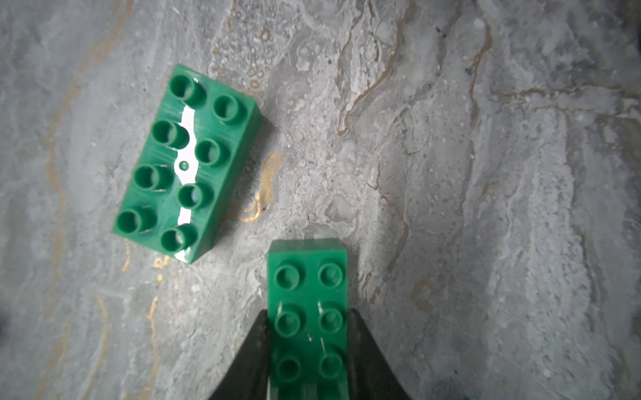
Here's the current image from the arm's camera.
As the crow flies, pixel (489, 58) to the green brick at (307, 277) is five inches.
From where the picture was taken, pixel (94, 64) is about four inches away.
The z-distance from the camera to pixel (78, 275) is four inches.
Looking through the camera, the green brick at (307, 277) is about three inches away.
